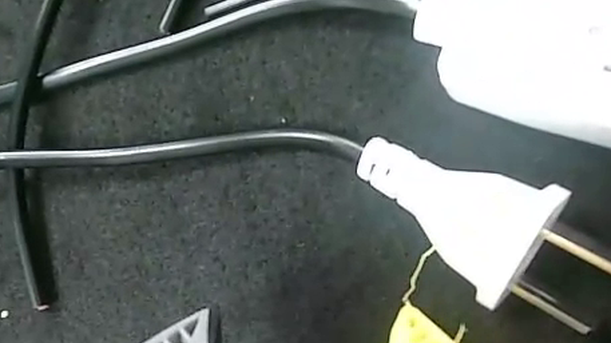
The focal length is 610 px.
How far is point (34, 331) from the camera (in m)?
0.161
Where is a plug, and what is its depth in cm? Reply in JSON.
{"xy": [487, 222], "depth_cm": 11.0}
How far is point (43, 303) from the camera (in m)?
0.159
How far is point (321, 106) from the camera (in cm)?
13.7
